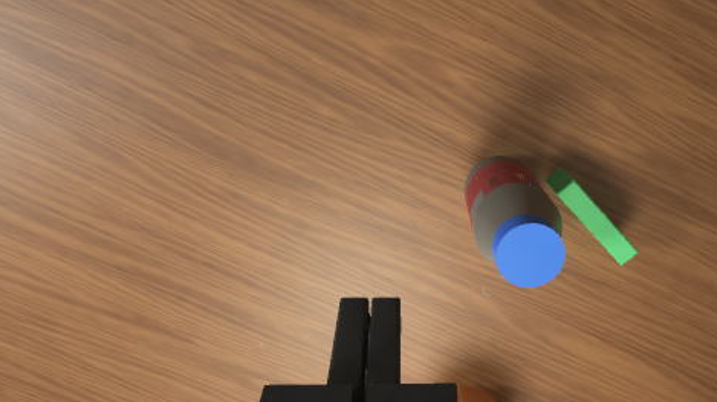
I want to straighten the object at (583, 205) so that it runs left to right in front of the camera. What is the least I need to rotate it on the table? About 45 deg.
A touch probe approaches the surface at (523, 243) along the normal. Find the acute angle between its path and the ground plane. About 90 deg.
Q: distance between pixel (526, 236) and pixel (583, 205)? About 3 inches.
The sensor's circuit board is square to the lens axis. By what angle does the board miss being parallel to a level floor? About 18 deg.
